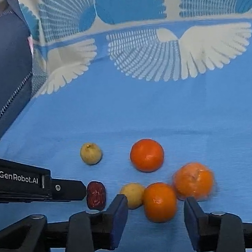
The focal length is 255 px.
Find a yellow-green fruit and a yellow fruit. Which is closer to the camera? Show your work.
Yellow-green fruit: at (91, 153), depth ≈ 29.9 cm
Yellow fruit: at (133, 195), depth ≈ 24.9 cm
Comparison: 24.9 < 29.9
Closer to the camera: yellow fruit
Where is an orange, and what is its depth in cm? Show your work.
Pixel: (160, 202)
Endpoints: (159, 182), (160, 223)
Apparent size = √((160 - 159)² + (223 - 182)²) = 41 px
Real size ≈ 3.8 cm
Depth = focal length × real size / apparent size = 255 × 3.8 / 41 = 23.6 cm
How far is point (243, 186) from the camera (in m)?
0.240
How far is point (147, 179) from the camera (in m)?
0.278
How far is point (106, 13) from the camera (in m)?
0.445
